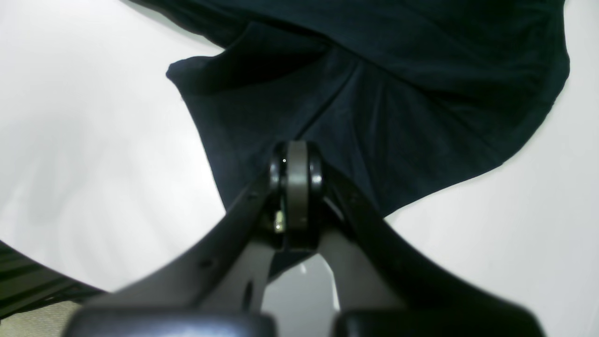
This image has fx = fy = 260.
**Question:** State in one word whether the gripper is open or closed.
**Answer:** Closed

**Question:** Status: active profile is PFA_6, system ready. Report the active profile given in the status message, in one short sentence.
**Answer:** The active profile is PFA_6.

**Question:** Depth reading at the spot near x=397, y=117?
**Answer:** Approx. 9.5 inches.

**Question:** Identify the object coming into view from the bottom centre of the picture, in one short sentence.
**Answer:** It is a black gripper.

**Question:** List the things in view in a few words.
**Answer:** Dark cloth, white surface, black gripper

